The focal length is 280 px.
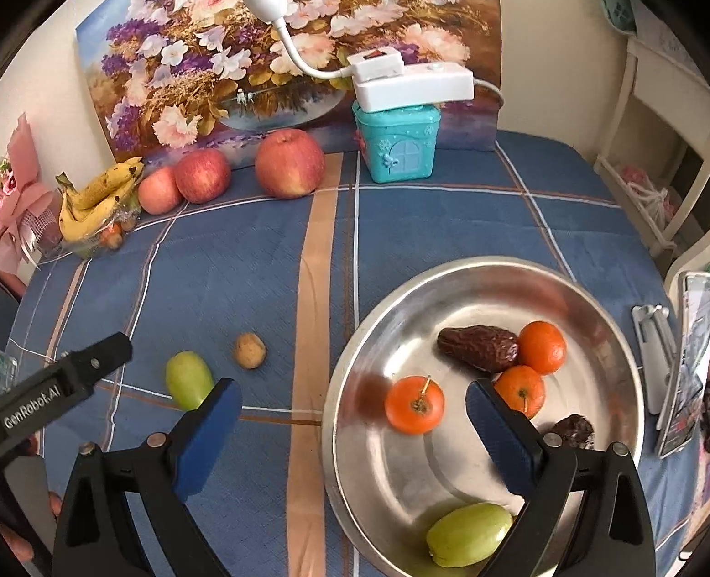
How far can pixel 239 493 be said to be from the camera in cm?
14.3

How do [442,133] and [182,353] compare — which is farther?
[442,133]

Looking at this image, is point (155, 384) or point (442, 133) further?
point (442, 133)

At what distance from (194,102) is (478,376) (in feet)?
1.446

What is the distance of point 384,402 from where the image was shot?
15.6 cm

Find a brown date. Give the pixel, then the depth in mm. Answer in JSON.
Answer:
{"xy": [479, 348], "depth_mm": 160}

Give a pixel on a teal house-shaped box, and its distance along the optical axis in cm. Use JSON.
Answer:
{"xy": [397, 142], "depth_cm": 24.6}

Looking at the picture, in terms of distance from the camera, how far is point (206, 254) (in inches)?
10.16

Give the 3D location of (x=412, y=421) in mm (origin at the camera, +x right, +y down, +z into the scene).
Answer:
(32, 74, 142)

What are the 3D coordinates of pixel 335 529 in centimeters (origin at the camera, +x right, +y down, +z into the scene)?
(-1.2, 15.1, 12.8)

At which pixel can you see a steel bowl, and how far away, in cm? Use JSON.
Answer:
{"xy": [445, 281], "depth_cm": 18.5}

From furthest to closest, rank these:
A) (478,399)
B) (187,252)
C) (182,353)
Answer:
(187,252), (182,353), (478,399)

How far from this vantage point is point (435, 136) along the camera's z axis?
0.247 meters

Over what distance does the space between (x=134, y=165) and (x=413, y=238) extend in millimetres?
384

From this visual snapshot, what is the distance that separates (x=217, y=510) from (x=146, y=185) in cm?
38.4

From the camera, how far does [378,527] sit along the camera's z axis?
11.2 cm

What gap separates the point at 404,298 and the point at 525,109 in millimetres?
406

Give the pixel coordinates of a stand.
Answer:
(653,363)

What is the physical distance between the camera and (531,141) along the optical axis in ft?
1.108

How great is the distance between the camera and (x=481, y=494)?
129mm

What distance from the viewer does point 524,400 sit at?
134 mm

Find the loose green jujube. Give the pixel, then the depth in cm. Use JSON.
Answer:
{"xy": [189, 380], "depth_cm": 16.1}

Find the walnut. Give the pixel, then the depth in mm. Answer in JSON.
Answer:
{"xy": [249, 350], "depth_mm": 180}
